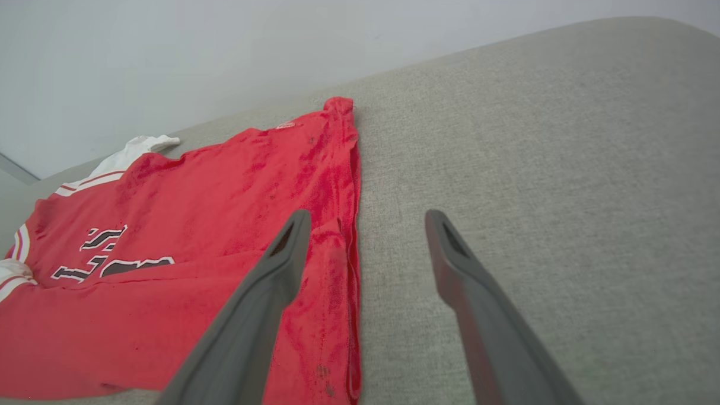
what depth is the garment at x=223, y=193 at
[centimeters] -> around 25.7 cm
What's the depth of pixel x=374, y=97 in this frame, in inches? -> around 12.0 in
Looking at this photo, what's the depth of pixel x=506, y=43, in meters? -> around 0.320 m
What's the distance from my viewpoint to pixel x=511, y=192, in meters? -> around 0.176 m
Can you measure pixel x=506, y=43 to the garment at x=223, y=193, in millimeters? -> around 340 mm
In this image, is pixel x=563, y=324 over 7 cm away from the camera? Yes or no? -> yes
